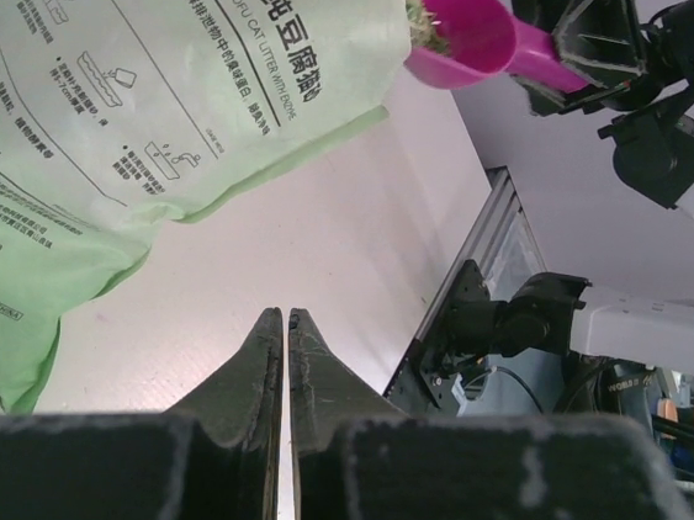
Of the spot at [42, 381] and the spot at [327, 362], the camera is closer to the spot at [327, 362].
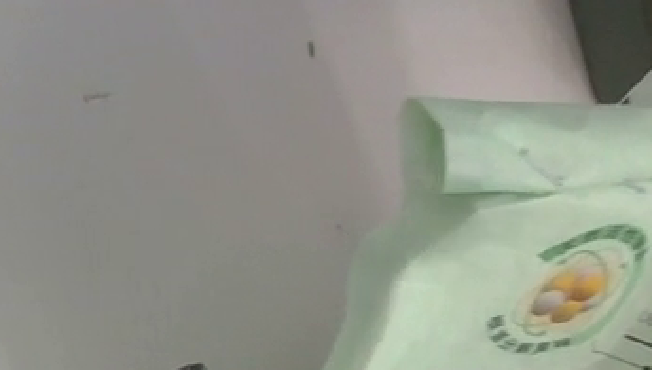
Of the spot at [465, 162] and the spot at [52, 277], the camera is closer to the spot at [465, 162].
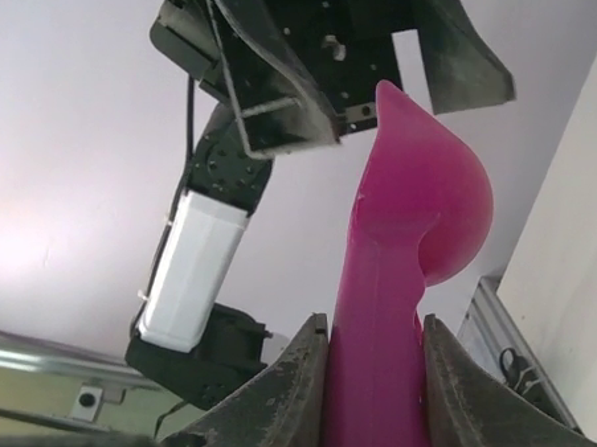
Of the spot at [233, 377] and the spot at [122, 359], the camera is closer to the spot at [233, 377].
